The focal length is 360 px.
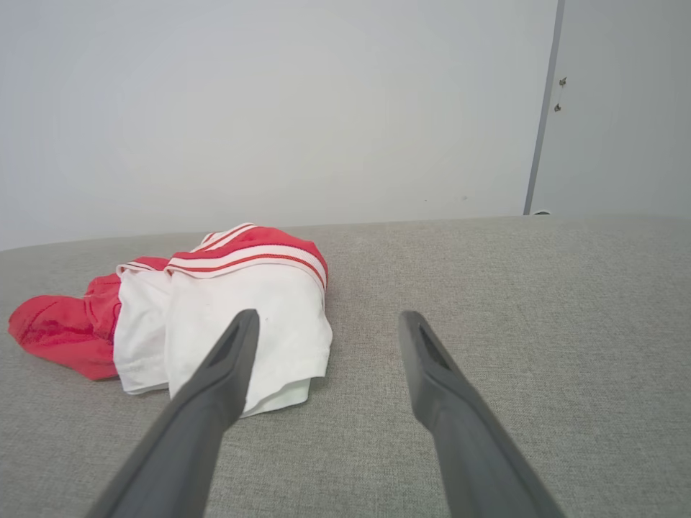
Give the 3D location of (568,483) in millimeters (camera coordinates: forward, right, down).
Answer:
(176, 108, 109)

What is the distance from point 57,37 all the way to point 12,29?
87mm

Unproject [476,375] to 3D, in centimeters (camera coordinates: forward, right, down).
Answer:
(23.2, 8.3, 7.4)

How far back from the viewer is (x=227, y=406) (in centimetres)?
8.2

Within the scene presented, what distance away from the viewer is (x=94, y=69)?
1.904 feet

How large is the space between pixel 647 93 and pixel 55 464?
81.8 cm

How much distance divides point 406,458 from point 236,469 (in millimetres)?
93

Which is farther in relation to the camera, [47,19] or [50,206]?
[50,206]

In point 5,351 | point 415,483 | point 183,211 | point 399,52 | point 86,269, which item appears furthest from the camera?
point 183,211

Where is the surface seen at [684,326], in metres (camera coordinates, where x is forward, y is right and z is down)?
(0.258, 0.238, 0.047)

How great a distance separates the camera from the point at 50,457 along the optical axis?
20.7cm

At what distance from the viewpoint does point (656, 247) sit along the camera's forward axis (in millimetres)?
354

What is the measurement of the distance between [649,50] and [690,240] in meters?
0.347

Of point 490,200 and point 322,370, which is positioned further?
point 490,200

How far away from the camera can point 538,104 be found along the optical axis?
22.12 inches

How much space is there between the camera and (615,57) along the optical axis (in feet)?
1.753

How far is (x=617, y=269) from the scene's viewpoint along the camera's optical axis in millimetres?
324

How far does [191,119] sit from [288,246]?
47.2cm

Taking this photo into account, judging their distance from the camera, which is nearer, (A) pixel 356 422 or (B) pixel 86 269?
(A) pixel 356 422

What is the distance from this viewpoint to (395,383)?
0.757 feet

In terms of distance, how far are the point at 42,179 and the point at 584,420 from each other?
0.928 meters

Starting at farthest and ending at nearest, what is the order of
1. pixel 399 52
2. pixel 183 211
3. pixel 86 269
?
pixel 183 211 → pixel 399 52 → pixel 86 269

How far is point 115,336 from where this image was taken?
222mm
